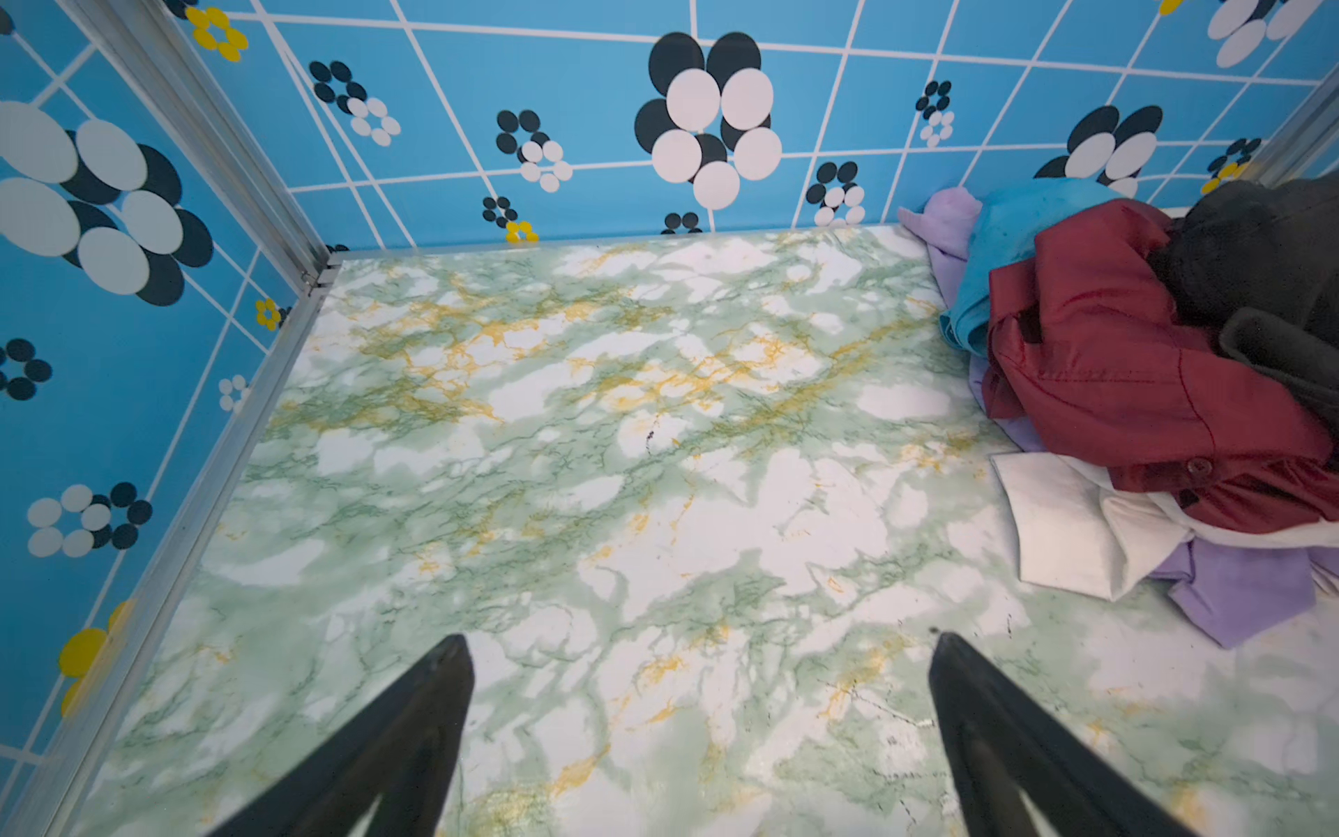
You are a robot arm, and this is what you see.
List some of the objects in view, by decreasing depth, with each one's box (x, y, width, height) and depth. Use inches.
- purple cloth: [898, 187, 84, 121]; 21.7 in
- light blue cloth: [940, 178, 183, 179]; 16.7 in
- purple cloth: [969, 354, 77, 99]; 15.6 in
- white cloth: [992, 452, 347, 149]; 13.3 in
- dark red garment: [983, 199, 356, 334]; 13.3 in

